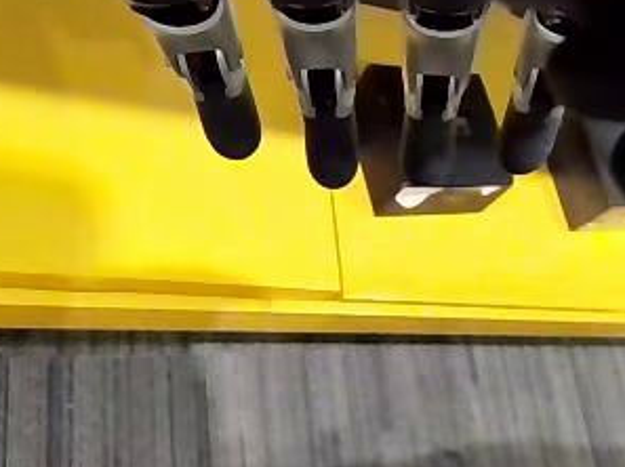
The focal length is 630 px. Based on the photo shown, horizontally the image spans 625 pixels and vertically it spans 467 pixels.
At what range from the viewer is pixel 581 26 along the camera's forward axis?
0.191ft

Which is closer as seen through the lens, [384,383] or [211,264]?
[211,264]

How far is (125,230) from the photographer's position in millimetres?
427

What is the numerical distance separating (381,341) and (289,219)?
0.260 meters

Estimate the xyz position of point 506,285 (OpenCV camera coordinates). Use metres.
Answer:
(0.155, 0.042, 0.491)

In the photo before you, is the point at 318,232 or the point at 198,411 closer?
the point at 318,232

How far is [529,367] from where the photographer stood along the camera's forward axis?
70.4cm

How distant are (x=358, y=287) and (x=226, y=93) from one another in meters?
0.316

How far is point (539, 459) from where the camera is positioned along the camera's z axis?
0.658 meters

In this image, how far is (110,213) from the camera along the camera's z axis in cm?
42.9

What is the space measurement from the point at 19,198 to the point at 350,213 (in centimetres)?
20.2

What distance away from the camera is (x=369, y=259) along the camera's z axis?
465 millimetres

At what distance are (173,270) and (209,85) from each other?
0.955 ft

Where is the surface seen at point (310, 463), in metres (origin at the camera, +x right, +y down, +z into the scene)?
(-0.001, 0.217, 0.599)

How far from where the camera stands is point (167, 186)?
1.460 feet

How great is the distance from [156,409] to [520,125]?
19.80 inches

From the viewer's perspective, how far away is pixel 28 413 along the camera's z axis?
0.565 meters

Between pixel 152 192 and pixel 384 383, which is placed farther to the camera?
pixel 384 383

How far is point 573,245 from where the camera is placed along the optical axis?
0.522 meters

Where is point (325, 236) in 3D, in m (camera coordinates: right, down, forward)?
(0.010, 0.003, 0.462)

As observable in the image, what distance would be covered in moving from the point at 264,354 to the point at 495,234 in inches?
10.23
